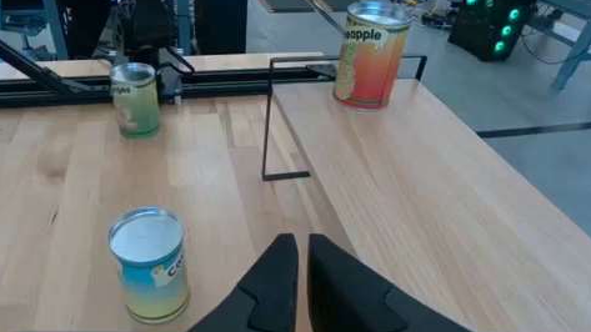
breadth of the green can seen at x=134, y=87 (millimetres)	64
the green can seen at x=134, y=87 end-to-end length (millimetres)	116
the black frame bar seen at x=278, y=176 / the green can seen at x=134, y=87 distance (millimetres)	249
